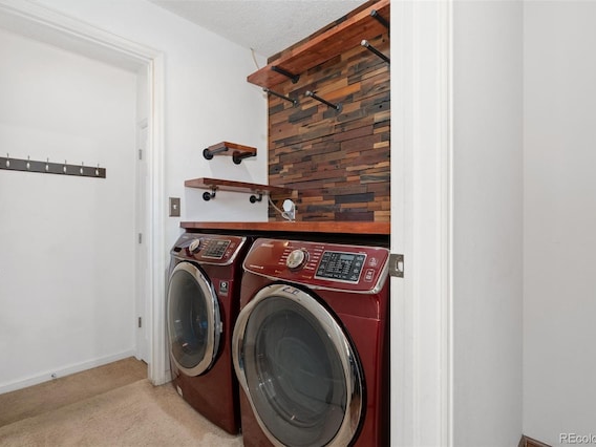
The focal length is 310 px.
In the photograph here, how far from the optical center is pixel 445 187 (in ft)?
2.49

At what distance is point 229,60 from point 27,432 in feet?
8.61

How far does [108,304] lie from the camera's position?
2.43 metres

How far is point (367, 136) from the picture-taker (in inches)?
82.4

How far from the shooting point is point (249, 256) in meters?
1.34

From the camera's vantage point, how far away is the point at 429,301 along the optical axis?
772mm

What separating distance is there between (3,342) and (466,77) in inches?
112

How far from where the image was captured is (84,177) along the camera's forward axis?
2.31 m

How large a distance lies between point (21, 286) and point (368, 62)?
8.98 feet

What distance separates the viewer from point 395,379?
84 centimetres

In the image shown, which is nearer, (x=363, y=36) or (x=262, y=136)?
(x=363, y=36)

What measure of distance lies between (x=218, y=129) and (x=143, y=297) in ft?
4.72

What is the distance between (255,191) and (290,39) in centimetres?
121

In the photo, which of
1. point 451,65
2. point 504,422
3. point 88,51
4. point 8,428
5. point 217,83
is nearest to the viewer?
point 451,65

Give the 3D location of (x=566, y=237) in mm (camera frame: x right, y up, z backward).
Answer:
(1116, -59, -1334)

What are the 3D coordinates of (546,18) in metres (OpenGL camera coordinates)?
(1.08, 0.89, -1.39)

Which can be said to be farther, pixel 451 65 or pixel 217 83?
pixel 217 83

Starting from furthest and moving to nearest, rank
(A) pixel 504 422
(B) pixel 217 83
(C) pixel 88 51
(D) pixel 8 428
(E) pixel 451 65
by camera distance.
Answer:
1. (B) pixel 217 83
2. (C) pixel 88 51
3. (D) pixel 8 428
4. (A) pixel 504 422
5. (E) pixel 451 65

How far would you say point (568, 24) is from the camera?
1340 mm

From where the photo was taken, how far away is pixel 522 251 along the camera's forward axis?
1.41 meters

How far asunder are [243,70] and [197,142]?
79 cm

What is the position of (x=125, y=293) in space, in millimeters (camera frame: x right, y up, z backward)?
(-1399, -564, -2510)

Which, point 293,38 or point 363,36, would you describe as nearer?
point 363,36
